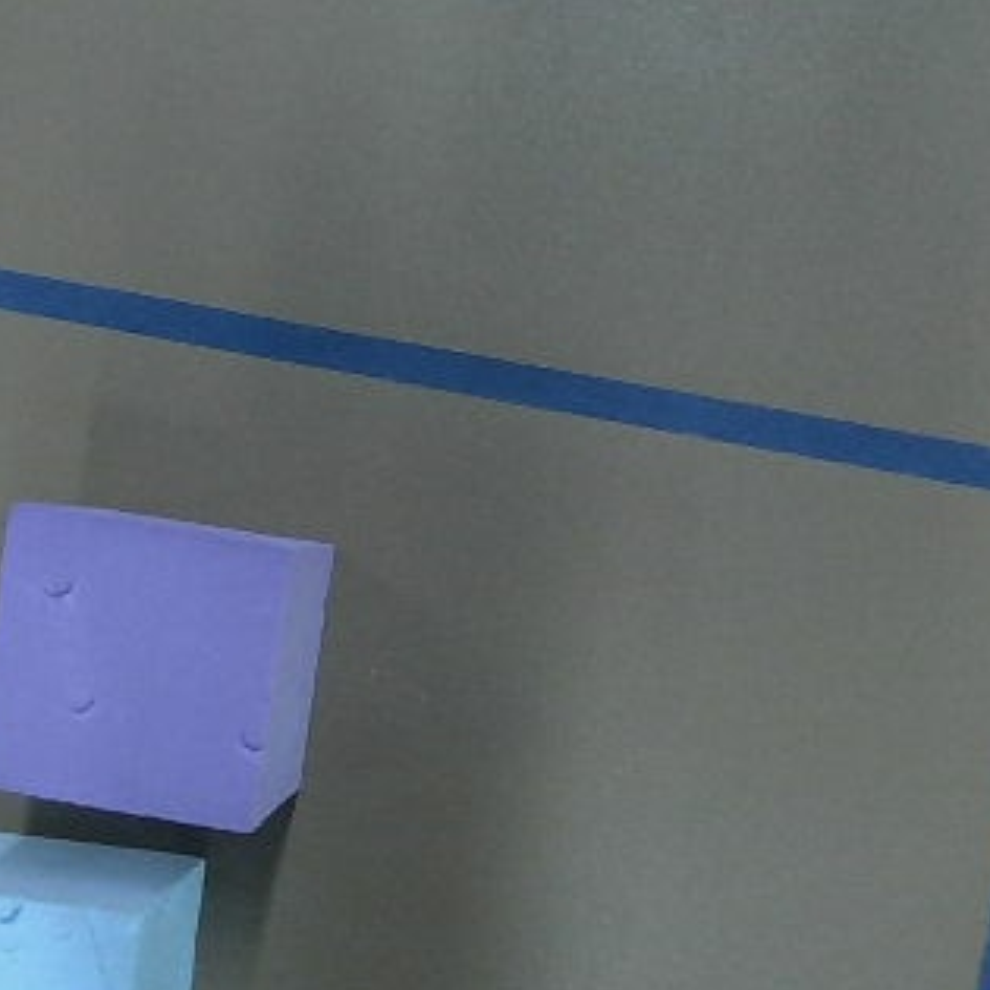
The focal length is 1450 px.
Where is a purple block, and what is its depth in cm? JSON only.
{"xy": [152, 645], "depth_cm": 29.8}
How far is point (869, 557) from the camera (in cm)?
34.7
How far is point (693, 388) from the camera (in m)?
0.35
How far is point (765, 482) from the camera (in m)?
0.35
